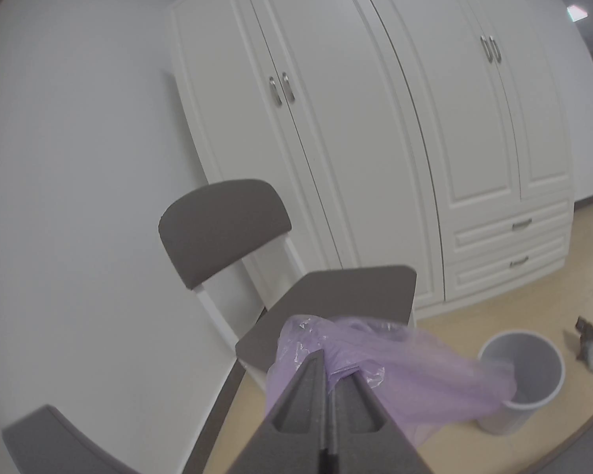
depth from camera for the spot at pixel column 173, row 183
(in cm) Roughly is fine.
I'd estimate 87 centimeters.
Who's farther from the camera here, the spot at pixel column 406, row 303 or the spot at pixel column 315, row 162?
I'd go with the spot at pixel column 315, row 162.
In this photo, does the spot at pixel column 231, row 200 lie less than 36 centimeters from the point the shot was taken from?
No
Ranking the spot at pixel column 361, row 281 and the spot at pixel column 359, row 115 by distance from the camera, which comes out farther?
Looks like the spot at pixel column 359, row 115.
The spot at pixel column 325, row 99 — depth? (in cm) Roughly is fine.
60 centimeters, roughly.
